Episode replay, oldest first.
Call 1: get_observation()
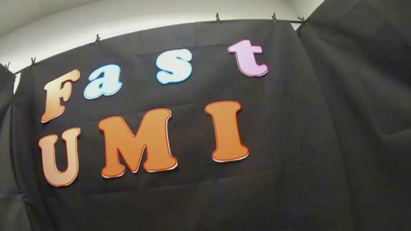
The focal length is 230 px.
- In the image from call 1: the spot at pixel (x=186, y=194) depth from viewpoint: 1.00 m
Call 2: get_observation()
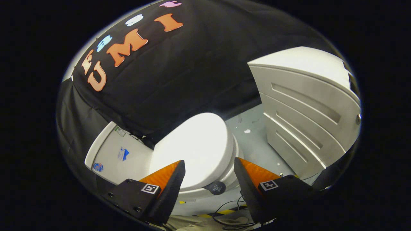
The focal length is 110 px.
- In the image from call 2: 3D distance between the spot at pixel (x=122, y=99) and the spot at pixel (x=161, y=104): 0.43 m
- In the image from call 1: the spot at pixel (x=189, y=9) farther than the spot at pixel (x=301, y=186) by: 1.14 m
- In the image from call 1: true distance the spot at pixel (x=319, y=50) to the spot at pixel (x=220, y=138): 0.98 m
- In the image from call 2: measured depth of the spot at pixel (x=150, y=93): 0.82 m
